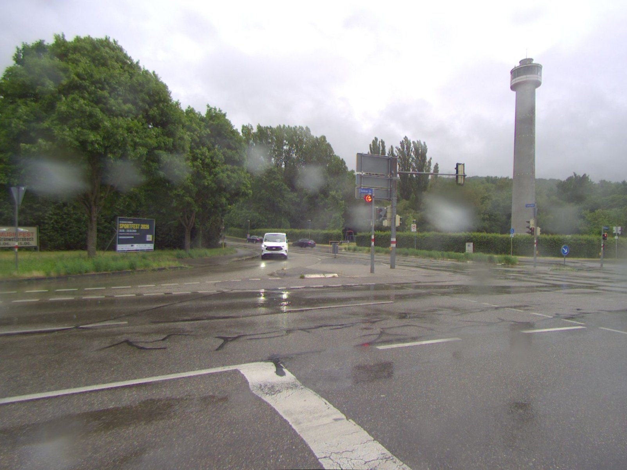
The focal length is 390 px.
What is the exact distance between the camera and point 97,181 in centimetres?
2517

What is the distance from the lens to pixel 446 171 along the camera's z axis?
22.9 m

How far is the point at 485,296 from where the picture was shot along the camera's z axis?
1004cm

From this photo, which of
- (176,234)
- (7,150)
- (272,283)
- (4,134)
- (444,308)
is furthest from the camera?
(176,234)

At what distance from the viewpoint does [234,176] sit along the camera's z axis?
2950 cm

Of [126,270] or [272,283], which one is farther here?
[126,270]

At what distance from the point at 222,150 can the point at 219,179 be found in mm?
2978

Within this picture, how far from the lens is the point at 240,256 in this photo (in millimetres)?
26574

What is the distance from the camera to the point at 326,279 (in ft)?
45.1

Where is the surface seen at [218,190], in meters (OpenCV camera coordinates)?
(-7.10, -3.22, 29.19)

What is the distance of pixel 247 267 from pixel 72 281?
6.86 m

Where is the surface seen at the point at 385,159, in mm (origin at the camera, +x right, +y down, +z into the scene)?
(4083, -4088, 21644)

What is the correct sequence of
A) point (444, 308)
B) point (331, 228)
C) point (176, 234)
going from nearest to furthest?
point (444, 308) → point (176, 234) → point (331, 228)

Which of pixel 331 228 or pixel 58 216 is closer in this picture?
pixel 58 216

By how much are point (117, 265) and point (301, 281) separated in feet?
27.3

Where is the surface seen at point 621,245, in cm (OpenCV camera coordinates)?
(3927, 132, 4830)

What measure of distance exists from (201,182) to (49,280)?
49.5 ft

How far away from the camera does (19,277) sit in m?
12.9

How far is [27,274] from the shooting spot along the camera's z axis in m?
13.3

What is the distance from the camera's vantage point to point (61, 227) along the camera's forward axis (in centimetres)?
3752

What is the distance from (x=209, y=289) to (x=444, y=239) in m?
46.5

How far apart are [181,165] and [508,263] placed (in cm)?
2429

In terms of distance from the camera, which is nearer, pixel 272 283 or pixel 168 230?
pixel 272 283
